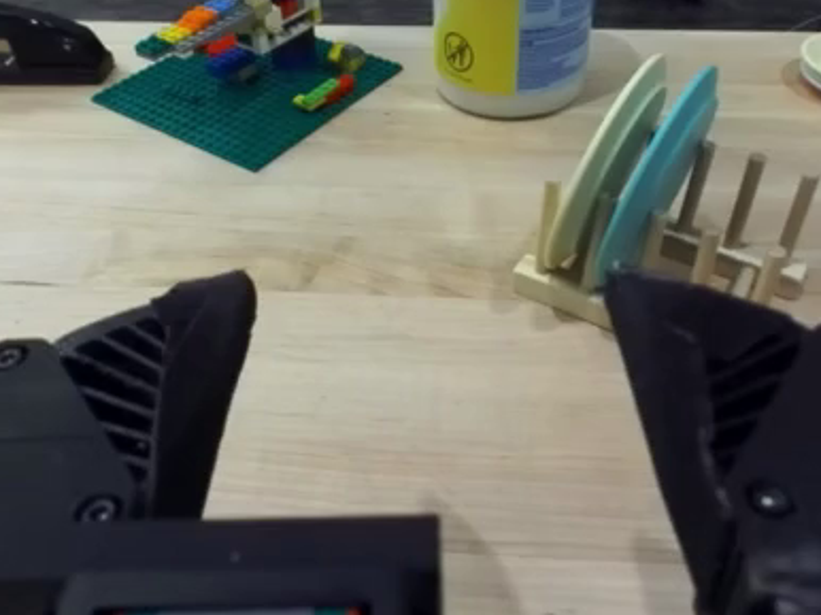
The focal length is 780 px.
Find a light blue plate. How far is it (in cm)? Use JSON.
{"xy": [664, 164], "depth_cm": 32.0}
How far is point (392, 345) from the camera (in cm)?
37.7
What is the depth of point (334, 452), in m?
0.332
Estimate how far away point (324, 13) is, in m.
2.727
